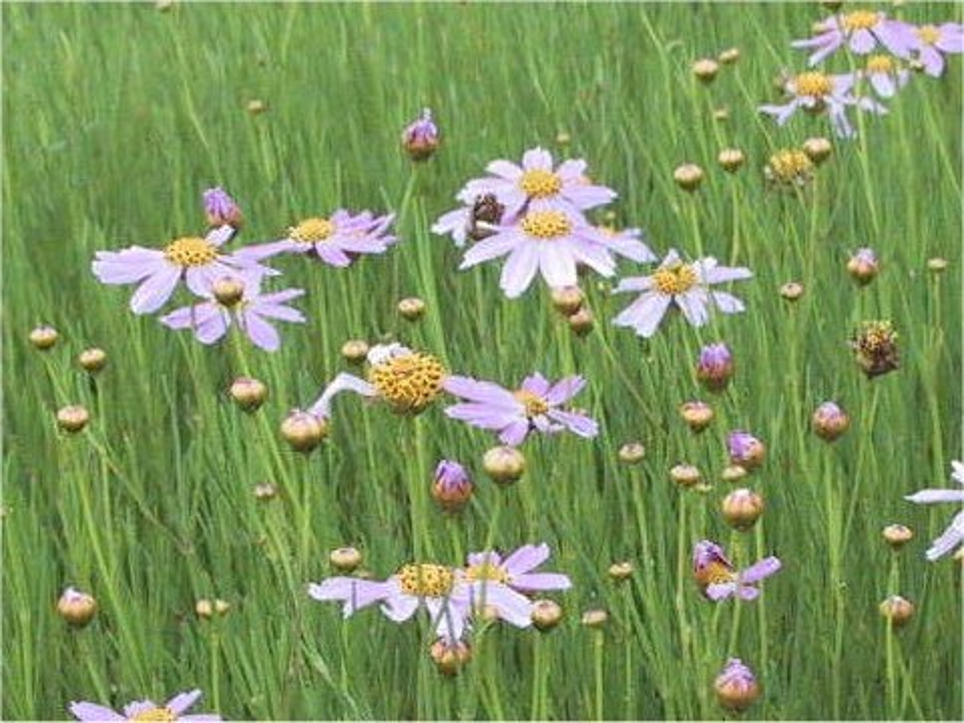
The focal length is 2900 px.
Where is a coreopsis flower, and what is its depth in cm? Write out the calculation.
Position in the image: (551, 250)
Opposite edges: (462, 258), (645, 246)
Size in the image = √((645 − 462)² + (258 − 246)²) = 183 px
True size ≈ 2.7 cm
Distance = focal length × true size / size in the image = 2900 × 2.7 / 183 = 42.8 cm
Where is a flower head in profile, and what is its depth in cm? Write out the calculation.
Position in the image: (173, 268)
Opposite edges: (99, 278), (276, 272)
Size in the image = √((276 − 99)² + (278 − 272)²) = 177 px
True size ≈ 2.6 cm
Distance = focal length × true size / size in the image = 2900 × 2.6 / 177 = 42.6 cm
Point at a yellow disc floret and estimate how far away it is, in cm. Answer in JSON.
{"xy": [408, 380], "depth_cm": 35.3}
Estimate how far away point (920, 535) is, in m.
0.419
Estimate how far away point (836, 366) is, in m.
0.452
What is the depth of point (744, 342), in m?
0.460
